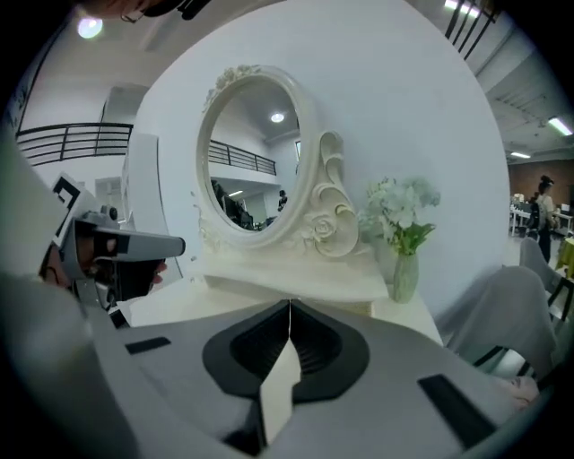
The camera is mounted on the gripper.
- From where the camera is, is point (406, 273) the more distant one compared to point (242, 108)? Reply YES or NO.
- NO
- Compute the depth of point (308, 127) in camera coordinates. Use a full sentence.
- Looking through the camera, point (308, 127) is about 28.3 centimeters away.
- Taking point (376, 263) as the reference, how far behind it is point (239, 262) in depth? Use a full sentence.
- With point (376, 263) set to zero depth, point (239, 262) sits at 17.6 centimeters.
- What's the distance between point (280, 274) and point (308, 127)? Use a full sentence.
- Measured point to point, point (280, 274) and point (308, 127) are 37.8 centimeters apart.
